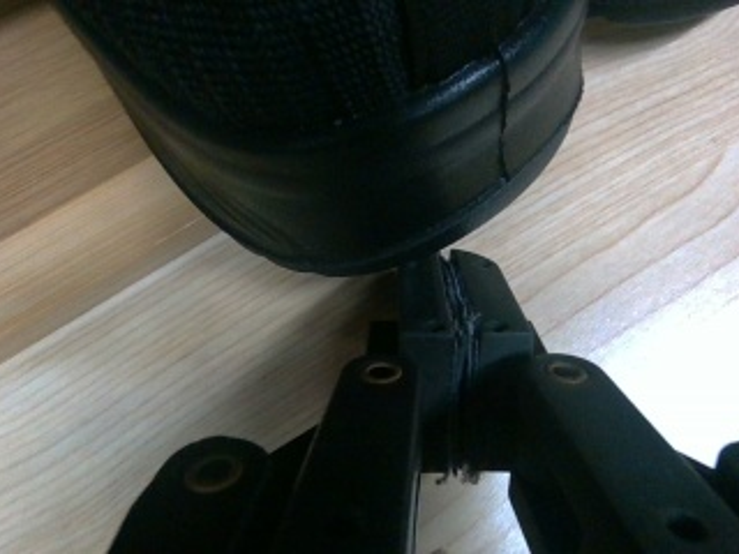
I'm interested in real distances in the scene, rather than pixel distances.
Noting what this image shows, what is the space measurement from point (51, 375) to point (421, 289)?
0.293ft

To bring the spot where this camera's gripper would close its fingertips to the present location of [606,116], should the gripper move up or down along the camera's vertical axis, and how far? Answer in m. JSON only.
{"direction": "up", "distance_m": 0.048}

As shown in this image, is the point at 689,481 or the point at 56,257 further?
the point at 56,257

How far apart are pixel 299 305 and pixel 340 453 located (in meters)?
0.063

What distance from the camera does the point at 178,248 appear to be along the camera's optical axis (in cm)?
11.9

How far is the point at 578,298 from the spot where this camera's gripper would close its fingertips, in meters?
0.033

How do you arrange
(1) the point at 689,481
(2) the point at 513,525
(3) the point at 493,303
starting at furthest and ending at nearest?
(2) the point at 513,525 > (3) the point at 493,303 > (1) the point at 689,481

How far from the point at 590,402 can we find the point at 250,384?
0.248 ft

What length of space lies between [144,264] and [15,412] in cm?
4.4

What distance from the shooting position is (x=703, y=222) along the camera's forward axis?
116 mm

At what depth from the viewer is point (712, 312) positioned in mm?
111

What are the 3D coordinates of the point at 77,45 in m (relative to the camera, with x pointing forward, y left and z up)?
(0.130, 0.074, 0.059)

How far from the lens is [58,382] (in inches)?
4.64

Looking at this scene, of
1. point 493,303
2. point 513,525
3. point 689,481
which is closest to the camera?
point 689,481

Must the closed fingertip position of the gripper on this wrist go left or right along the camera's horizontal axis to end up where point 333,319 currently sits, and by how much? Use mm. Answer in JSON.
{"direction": "left", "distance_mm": 24}

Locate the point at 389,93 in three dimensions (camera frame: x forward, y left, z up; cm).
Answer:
(6.7, -0.3, 2.5)

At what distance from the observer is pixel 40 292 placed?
11.2cm

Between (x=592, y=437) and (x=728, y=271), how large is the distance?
0.083 meters

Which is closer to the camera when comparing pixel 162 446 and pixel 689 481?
pixel 689 481

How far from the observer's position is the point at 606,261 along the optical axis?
0.379 feet

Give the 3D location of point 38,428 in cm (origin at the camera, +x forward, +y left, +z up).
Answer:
(11.6, 7.4, -3.4)

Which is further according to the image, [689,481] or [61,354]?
[61,354]

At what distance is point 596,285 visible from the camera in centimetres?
11.4

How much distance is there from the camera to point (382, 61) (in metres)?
0.064

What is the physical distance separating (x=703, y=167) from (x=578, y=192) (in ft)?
0.106

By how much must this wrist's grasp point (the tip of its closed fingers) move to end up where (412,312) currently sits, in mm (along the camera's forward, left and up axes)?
(-30, 9, 2)

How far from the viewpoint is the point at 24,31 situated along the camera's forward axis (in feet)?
0.434
